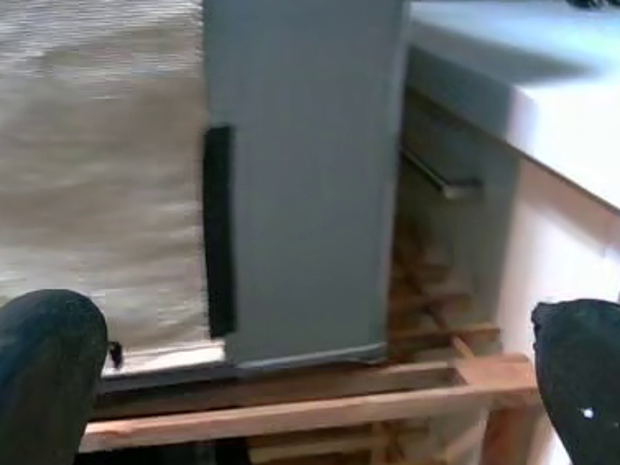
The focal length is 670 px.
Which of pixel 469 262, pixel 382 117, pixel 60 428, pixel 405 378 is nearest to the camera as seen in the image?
pixel 60 428

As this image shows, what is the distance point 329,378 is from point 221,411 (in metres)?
0.063

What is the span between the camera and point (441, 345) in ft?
1.356

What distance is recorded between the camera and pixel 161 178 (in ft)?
0.966

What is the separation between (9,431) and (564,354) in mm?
72

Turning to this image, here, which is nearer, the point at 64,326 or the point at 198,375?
the point at 64,326

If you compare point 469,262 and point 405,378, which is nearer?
point 405,378

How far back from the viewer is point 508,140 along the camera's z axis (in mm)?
384

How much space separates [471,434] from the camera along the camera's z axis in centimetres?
42.6

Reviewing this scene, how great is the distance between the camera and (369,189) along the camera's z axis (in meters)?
0.328

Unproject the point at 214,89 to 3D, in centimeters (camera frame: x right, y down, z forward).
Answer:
(-4.1, -6.0, 28.2)

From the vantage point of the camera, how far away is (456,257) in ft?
1.551

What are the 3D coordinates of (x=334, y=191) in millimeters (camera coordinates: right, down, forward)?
(11, -20, 323)

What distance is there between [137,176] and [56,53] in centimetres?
6.1

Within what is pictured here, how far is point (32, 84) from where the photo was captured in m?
0.264

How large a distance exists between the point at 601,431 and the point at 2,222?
0.889ft

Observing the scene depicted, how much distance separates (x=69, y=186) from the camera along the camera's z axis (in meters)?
0.288

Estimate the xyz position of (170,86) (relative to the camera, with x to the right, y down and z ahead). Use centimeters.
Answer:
(-5.8, -6.1, 27.5)

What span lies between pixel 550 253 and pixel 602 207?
0.054 meters

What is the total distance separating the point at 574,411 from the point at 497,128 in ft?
1.055

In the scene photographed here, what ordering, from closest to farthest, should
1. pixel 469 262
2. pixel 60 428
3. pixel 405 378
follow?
pixel 60 428
pixel 405 378
pixel 469 262

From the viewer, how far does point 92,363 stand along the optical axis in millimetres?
93

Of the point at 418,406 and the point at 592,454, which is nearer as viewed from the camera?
the point at 592,454
